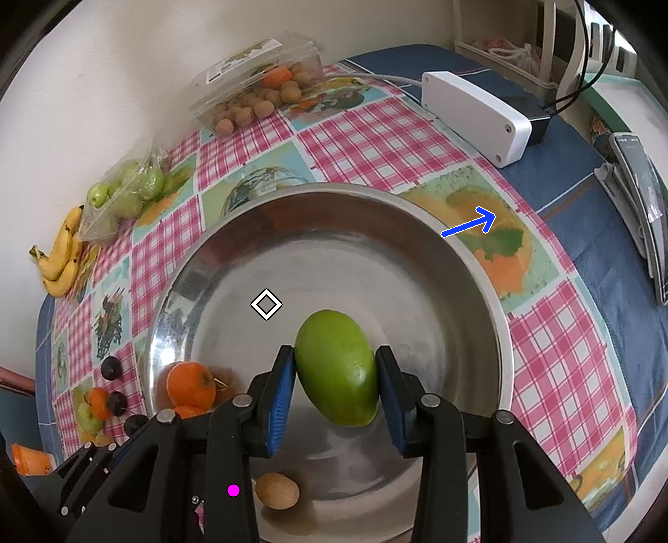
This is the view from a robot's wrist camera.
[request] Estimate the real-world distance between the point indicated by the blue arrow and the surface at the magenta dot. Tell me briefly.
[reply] That's roughly 7.9 inches.
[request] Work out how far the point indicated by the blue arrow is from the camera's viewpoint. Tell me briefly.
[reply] About 6.0 inches.
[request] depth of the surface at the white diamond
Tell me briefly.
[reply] The camera is 6.8 inches from the surface at the white diamond.
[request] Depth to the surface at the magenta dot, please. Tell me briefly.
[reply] Approximately 1.7 inches.
